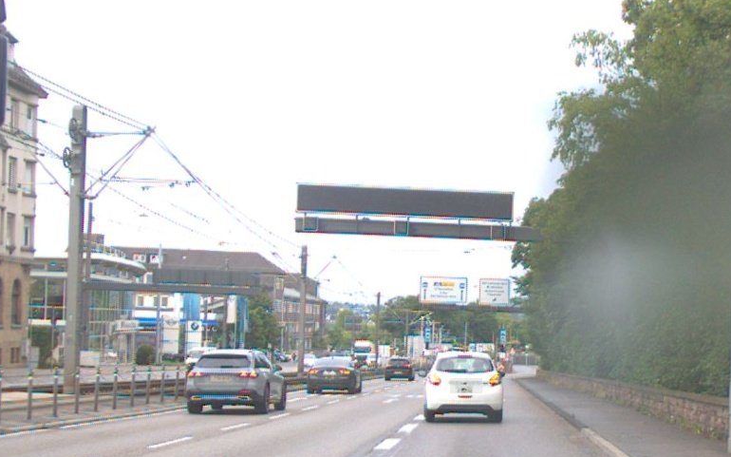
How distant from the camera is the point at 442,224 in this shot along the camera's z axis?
54328mm

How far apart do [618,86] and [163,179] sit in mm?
13746

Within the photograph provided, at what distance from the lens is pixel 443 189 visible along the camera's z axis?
53.8 meters

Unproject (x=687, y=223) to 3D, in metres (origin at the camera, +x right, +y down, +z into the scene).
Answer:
(5.64, -0.10, 26.53)

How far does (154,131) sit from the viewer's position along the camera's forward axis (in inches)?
1762

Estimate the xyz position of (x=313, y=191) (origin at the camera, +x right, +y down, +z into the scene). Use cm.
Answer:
(-176, -121, 5440)

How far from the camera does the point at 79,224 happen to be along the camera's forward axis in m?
45.3

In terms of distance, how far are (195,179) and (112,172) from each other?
237 cm

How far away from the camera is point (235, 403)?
3699cm

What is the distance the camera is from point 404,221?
5411cm

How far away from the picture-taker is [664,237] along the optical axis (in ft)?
107

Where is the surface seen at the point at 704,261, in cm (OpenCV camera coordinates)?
(634, 57, 2830)

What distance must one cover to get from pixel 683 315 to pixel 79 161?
1878 centimetres

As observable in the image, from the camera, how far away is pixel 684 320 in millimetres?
34449

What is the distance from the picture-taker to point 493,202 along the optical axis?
53792 mm
